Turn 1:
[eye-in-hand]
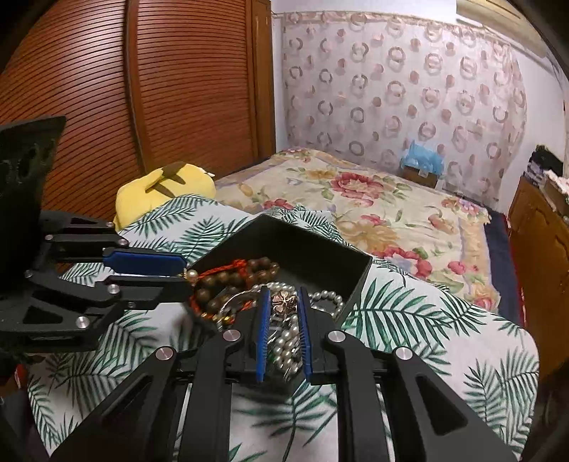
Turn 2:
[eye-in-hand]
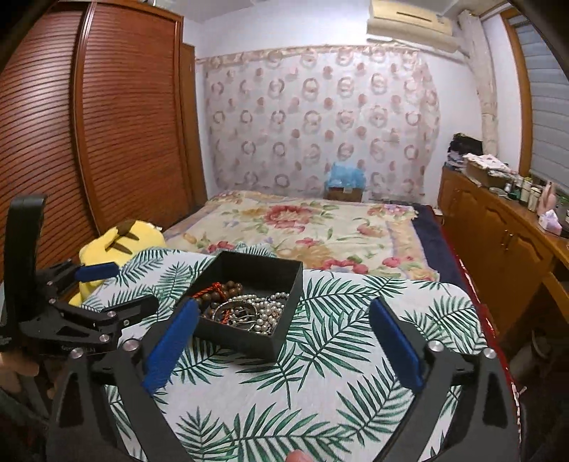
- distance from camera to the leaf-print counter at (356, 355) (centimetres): 22.0
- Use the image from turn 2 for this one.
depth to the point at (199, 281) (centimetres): 27.8
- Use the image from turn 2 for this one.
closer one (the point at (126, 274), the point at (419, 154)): point at (126, 274)
